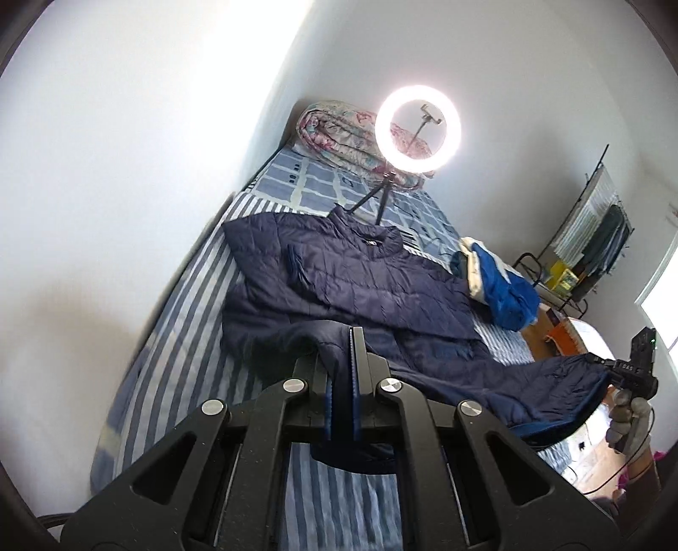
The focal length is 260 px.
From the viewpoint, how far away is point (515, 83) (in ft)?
3.928

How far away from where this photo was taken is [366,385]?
0.257ft

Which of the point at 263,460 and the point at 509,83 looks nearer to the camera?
the point at 263,460

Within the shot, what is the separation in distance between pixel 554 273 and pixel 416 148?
2.211m

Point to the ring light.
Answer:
(417,127)

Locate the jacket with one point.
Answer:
(364,280)

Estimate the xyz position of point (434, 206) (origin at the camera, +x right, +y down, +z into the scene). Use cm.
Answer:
(60.2, -38.2, 152.2)

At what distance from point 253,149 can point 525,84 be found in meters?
2.023

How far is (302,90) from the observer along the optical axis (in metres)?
1.015

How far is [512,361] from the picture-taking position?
568 millimetres

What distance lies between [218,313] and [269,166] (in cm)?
71.6

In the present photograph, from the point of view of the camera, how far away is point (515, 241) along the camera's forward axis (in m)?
2.044

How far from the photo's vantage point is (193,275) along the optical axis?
1.245ft

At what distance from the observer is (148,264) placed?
0.259 m

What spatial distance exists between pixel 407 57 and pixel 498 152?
98.2cm

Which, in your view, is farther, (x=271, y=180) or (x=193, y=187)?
(x=271, y=180)

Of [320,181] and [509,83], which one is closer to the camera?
[320,181]

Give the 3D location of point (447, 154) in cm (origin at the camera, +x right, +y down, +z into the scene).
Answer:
(31.9, -33.0, 66.1)

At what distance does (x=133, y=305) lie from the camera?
237 millimetres
